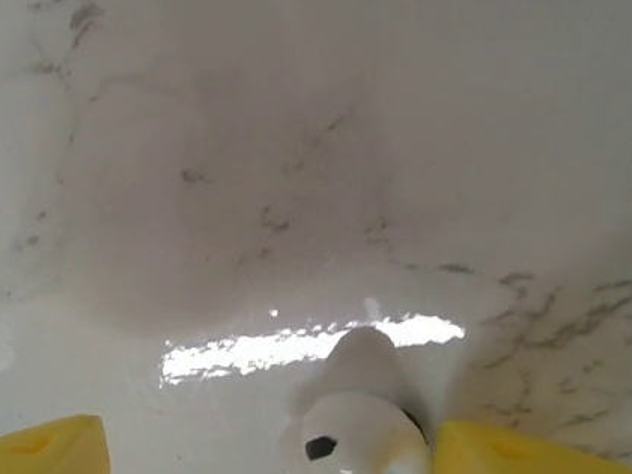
[INFO] distance camera to the spot at pixel (510, 100): 2.9 inches.
[INFO] lens-to-white earbud near (351, 432) distance: 3.7 inches.
[INFO] range the spot at pixel (62, 29) to the white earbud near (351, 432): 2.9 inches.
